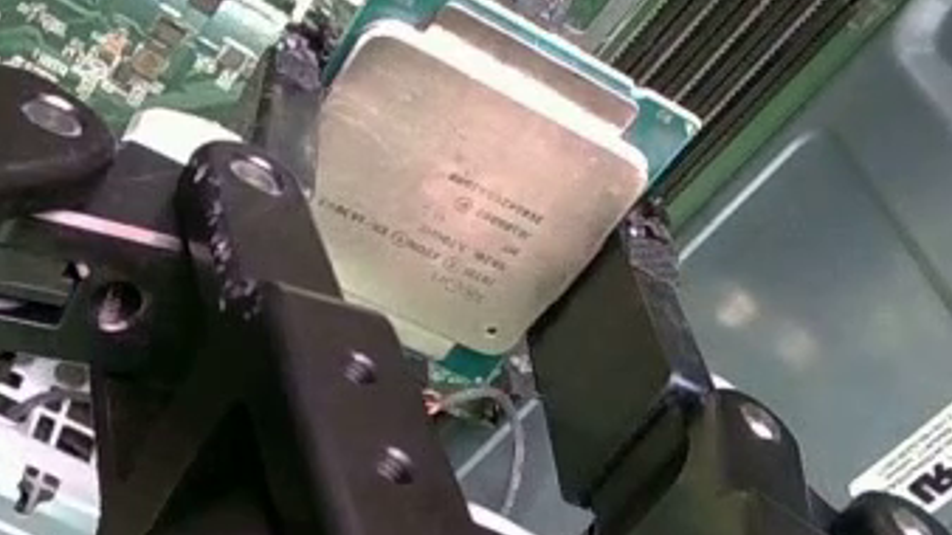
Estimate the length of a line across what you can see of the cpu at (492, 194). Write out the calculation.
Physical size: about 4.2 cm
Endpoints: (319, 107), (598, 247)
Apparent size = sqrt((598 - 319)^2 + (247 - 107)^2) = 312 px
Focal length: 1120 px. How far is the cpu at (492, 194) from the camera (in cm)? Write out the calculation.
Distance from the camera = focal length * physical size / apparent size = 1120 * 4.2 / 312 = 15.1 cm
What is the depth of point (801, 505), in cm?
11.0
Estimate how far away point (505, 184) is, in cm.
14.5
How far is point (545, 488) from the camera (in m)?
0.299
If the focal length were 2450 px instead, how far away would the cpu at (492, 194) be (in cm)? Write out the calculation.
Distance from the camera = focal length * physical size / apparent size = 2450 * 4.2 / 312 = 33.0 cm
